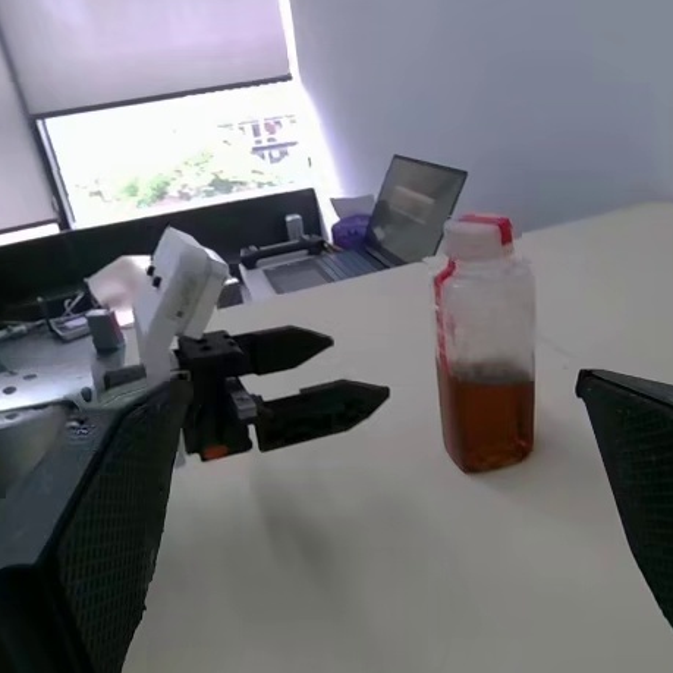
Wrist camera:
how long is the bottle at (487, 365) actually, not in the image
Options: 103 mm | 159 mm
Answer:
159 mm
